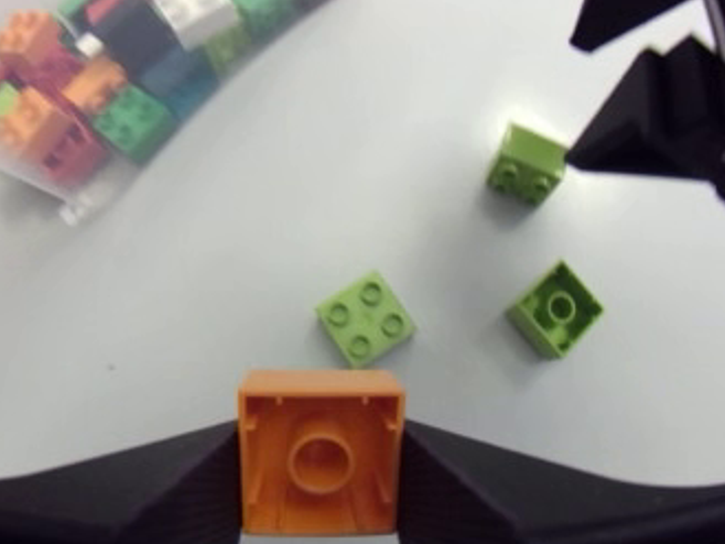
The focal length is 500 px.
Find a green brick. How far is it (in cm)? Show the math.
Position in the image: (366, 320)
Opposite edges: (345, 288), (386, 351)
Span in the image = sqrt((386 - 345)^2 + (351 - 288)^2) = 75 px
Physical span ≈ 3.1 cm
Distance = focal length * physical span / span in the image = 500 * 3.1 / 75 = 20.7 cm
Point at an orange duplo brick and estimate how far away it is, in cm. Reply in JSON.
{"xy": [27, 38], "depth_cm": 13.2}
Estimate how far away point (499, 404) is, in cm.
21.2
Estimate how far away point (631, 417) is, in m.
0.204
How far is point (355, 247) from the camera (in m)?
0.233
